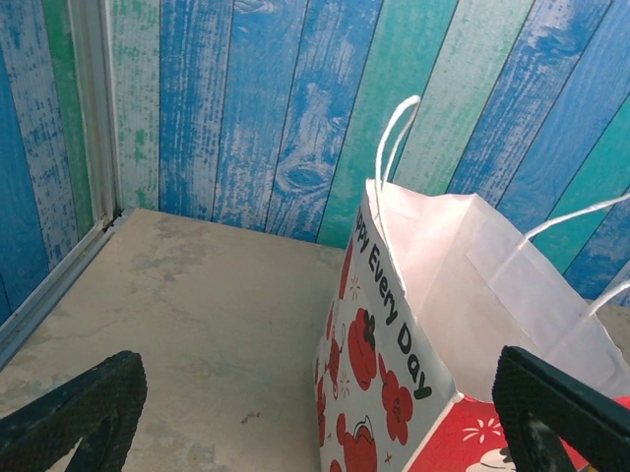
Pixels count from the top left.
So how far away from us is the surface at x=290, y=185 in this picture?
25.5 in
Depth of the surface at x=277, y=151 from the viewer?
24.3 in
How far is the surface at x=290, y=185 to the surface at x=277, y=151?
2.4 in
